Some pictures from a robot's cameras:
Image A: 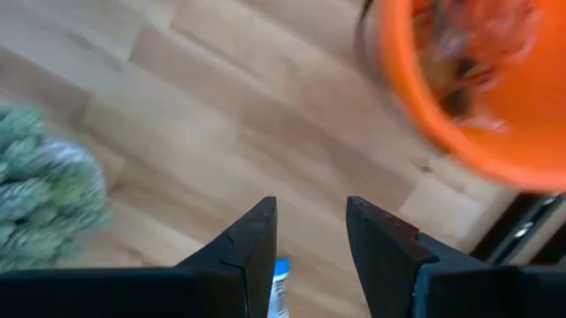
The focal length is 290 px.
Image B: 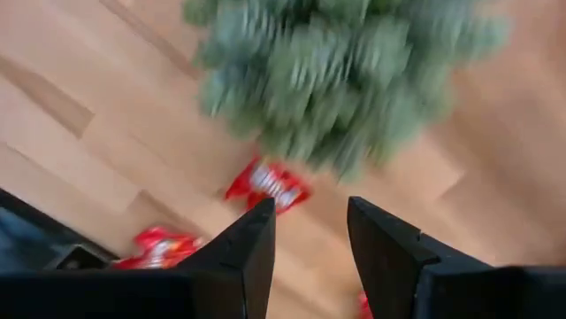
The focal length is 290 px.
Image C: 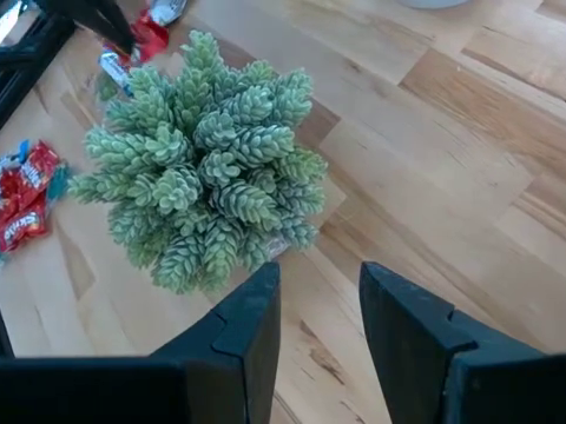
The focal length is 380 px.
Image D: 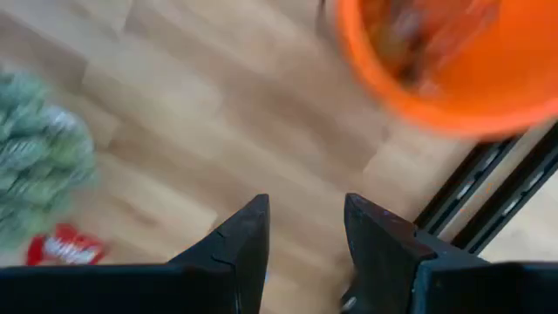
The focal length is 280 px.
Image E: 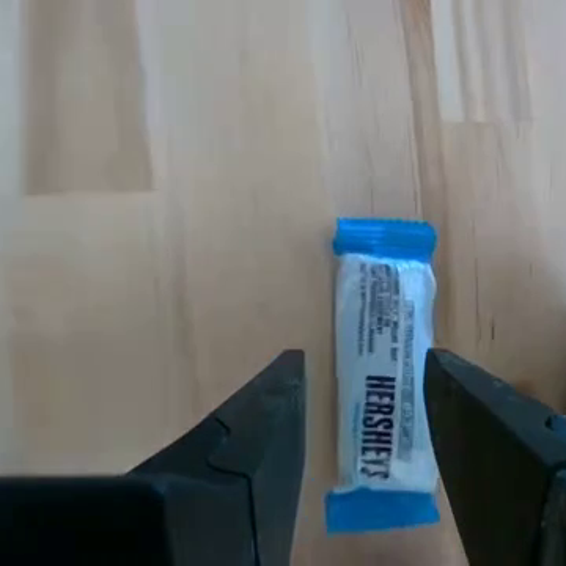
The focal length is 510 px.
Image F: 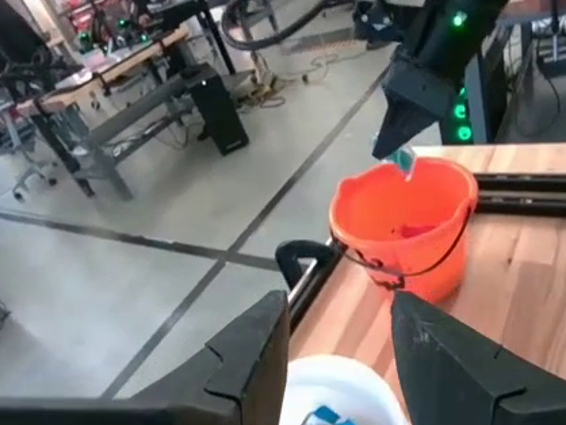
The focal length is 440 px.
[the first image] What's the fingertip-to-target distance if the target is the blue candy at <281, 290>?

about 21.4 cm

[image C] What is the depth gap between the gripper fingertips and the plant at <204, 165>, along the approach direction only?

about 9.4 cm

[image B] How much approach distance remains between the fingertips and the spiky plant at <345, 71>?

about 1.3 cm

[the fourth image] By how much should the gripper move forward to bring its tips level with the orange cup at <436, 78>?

about 16.7 cm

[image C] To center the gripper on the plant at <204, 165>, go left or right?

left

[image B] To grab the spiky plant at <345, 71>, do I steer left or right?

right

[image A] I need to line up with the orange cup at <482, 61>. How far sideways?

right: 14.5 cm

